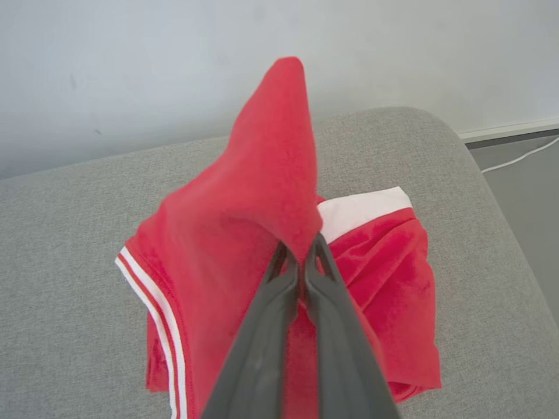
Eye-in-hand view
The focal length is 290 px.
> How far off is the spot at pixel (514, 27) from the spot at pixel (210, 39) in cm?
37.1 centimeters
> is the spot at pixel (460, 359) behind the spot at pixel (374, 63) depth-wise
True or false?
false
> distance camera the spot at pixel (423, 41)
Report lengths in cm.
32.9 centimeters
